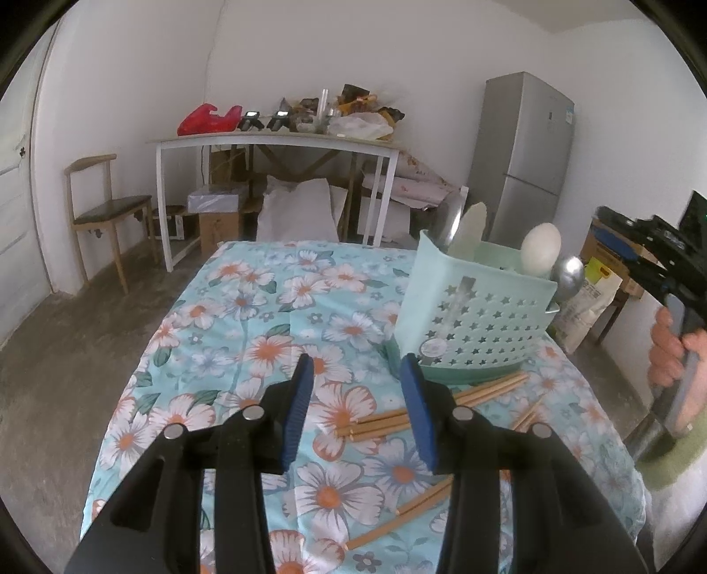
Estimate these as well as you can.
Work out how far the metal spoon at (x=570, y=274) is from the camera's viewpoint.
0.196 m

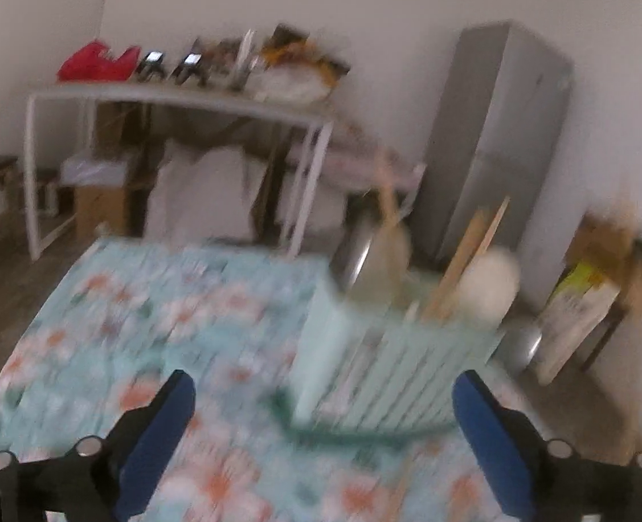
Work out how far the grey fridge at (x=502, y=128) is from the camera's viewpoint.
1.755 m

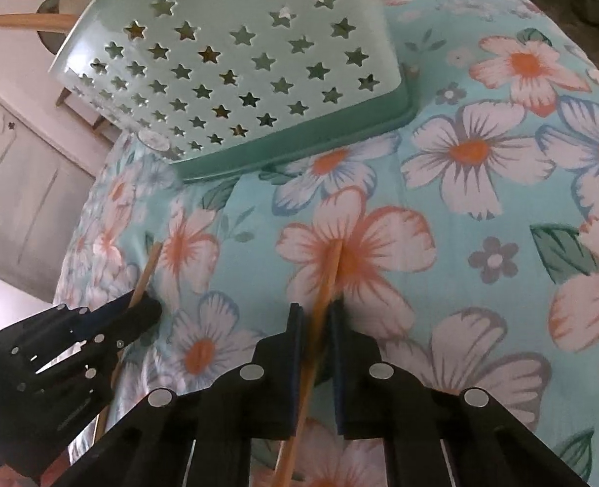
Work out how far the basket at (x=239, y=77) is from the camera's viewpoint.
0.126 m

